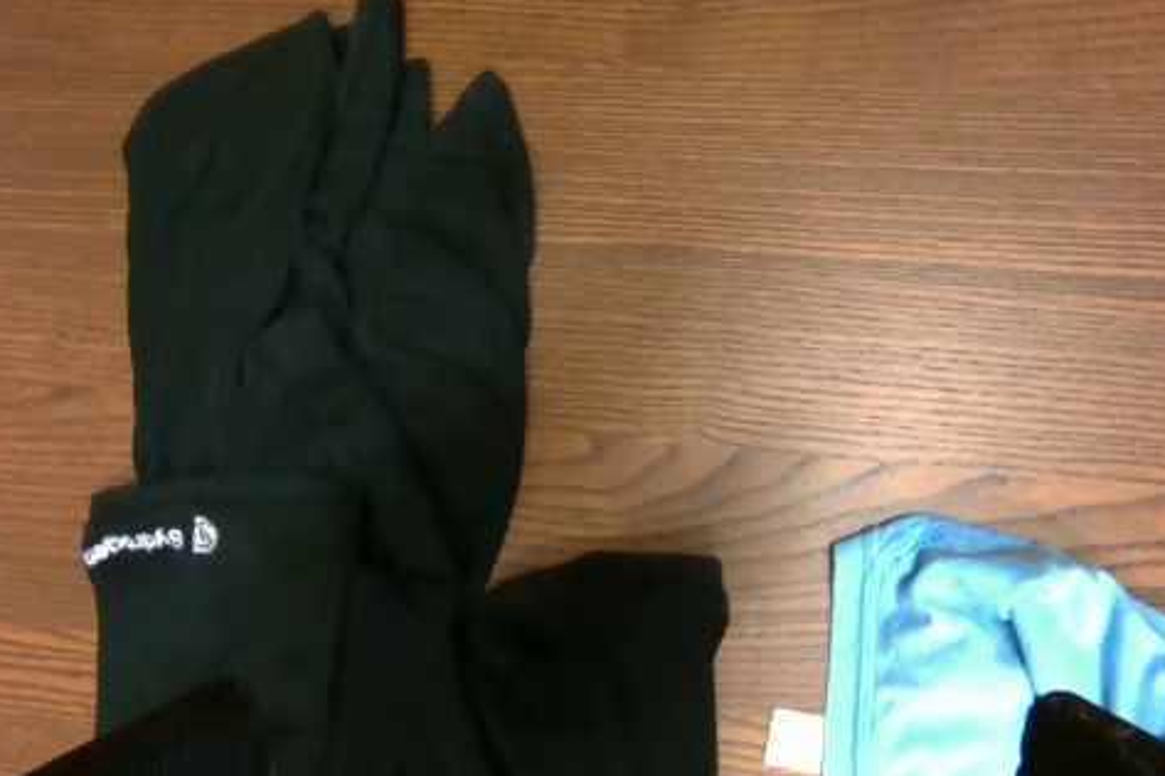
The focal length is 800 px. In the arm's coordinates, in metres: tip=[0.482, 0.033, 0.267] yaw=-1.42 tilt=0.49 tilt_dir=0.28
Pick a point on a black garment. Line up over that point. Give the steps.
Black garment: at (326, 363)
Where the gripper would land: (685, 529)
Gap right in the picture ~ -0.159 m
Gap up in the picture ~ 0.074 m
Picture right, in the arm's axes = (cos(yaw), sin(yaw)) = (cos(-1.42), sin(-1.42)) = (0.150, -0.989)
Picture up, in the arm's axes = (-sin(yaw), cos(yaw)) = (0.989, 0.150)
Move = gap right * picture right + gap up * picture up = -0.159 * (0.150, -0.989) + 0.074 * (0.989, 0.150) = (0.049, 0.168) m
New position = tip + move = (0.482, 0.033) + (0.049, 0.168) = (0.531, 0.201) m
Length of the move = sqrt(0.049**2 + 0.168**2) = 0.175 m
Lined up to begin with (within 0.02 m)? 0.175 >= 0.02, so no
